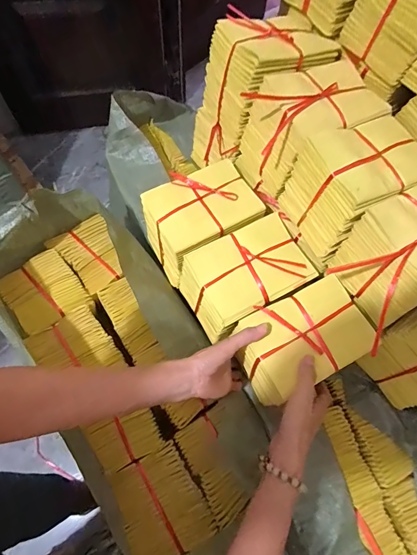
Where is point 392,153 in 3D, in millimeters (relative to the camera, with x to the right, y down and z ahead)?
(244, -165, 468)

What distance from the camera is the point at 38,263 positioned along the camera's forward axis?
2.075 feet

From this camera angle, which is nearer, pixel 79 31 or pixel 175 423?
pixel 175 423

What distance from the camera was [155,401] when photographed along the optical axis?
0.424 meters

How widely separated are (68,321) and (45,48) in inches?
58.86

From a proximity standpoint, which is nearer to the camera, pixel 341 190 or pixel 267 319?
pixel 341 190

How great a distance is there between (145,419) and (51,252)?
0.344 m

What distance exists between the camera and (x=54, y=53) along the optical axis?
61.33 inches

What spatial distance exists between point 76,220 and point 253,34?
0.424 meters

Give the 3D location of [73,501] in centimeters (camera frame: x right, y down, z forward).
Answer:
(-34.8, 58.2, 91.2)

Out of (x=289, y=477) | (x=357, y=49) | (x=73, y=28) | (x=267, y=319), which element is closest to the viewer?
(x=289, y=477)

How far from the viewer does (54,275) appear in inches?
24.86

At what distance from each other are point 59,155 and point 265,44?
56.13 inches

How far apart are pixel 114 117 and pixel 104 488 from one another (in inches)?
25.56

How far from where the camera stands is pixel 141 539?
1.575 ft

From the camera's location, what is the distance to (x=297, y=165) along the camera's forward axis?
49.4 cm

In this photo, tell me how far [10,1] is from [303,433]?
1.734 meters

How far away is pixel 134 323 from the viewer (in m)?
0.602

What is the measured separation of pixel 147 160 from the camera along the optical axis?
720 mm

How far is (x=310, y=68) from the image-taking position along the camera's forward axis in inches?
20.55

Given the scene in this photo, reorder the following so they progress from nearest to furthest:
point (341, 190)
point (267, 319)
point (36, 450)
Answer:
point (341, 190) < point (267, 319) < point (36, 450)

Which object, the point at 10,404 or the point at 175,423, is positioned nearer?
the point at 10,404

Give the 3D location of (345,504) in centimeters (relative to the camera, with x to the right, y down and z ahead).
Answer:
(19.4, 32.1, 49.8)
